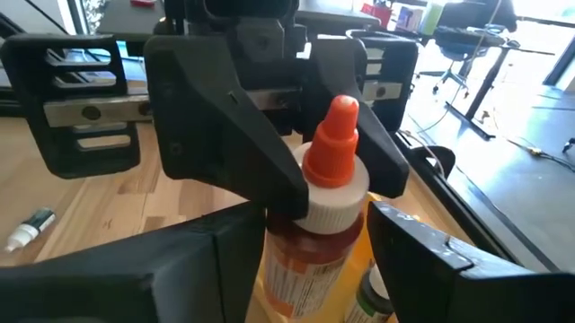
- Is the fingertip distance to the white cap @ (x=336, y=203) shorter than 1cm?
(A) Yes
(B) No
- (B)
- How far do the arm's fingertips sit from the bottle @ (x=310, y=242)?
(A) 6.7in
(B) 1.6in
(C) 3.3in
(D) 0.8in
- (D)
